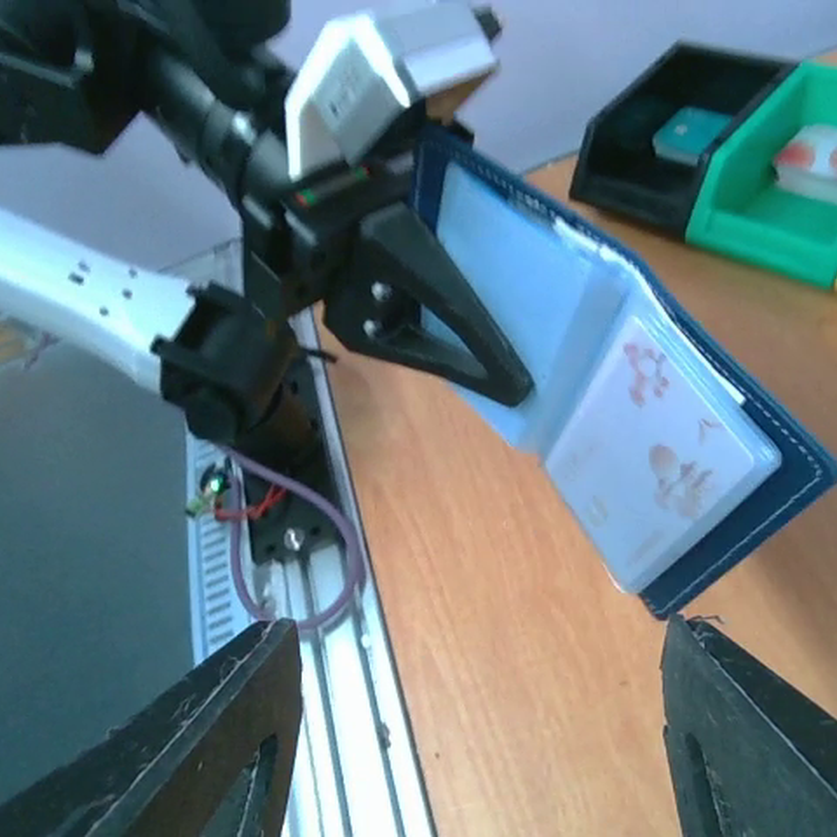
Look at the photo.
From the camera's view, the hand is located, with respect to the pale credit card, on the left.
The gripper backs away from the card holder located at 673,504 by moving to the left.
